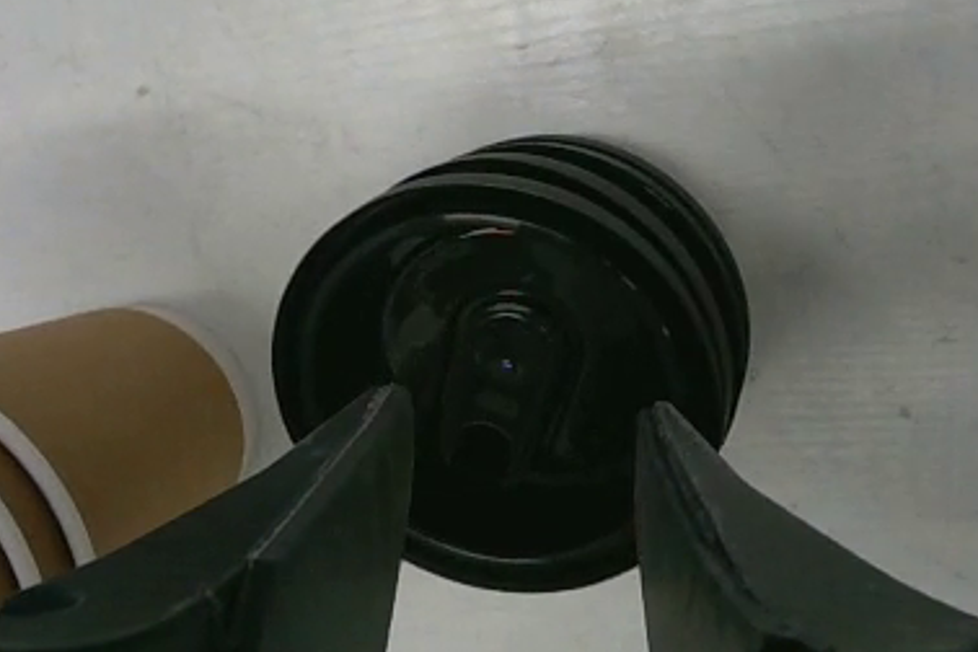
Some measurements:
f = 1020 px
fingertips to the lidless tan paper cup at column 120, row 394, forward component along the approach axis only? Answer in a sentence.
To be level with the lidless tan paper cup at column 120, row 394, the gripper must still advance 4.7cm.
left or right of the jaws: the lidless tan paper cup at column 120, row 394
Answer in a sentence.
In the photo, the lidless tan paper cup at column 120, row 394 is found to the left of the gripper.
